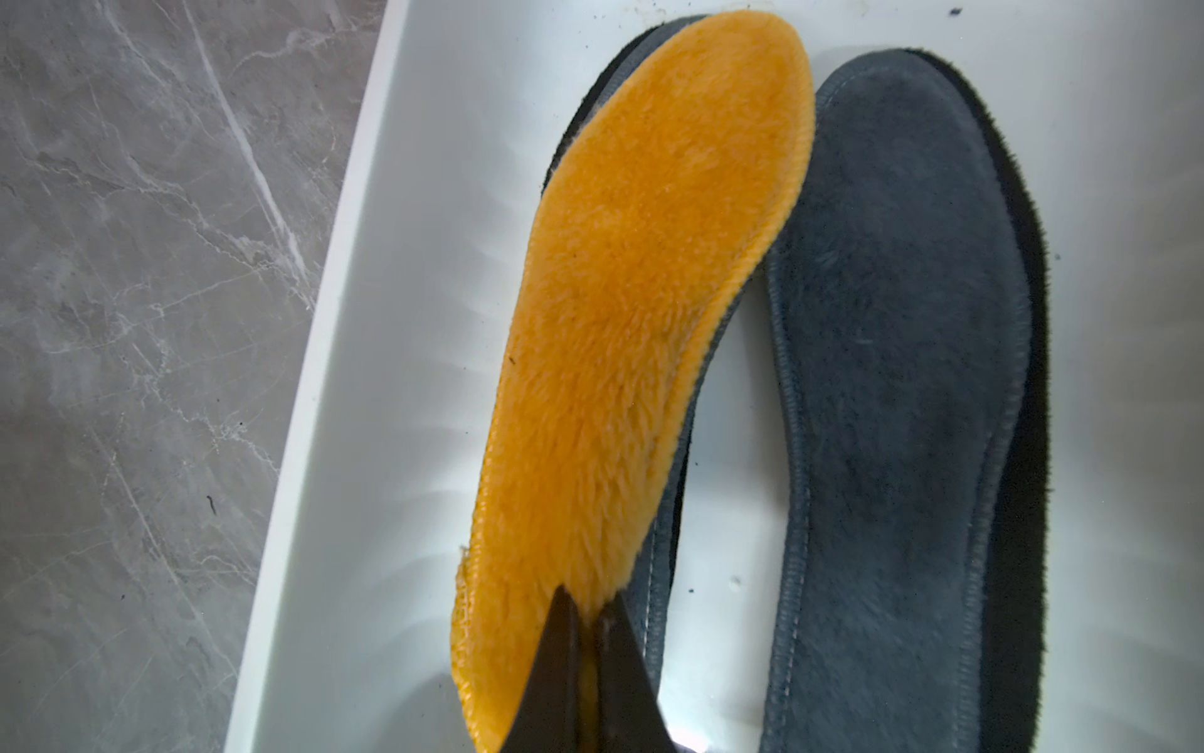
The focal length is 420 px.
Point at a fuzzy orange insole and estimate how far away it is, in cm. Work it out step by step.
Location: (671, 194)
Endpoints: (510, 332), (686, 410)
Apparent size = sqrt((686 - 510)**2 + (410 - 332)**2) = 193 px
Physical size ~ 5.0 cm
Depth = focal length * physical size / apparent size = 420 * 5.0 / 193 = 10.9 cm
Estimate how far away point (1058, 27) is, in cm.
15.4
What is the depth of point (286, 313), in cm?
19.9
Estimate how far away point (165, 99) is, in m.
0.227
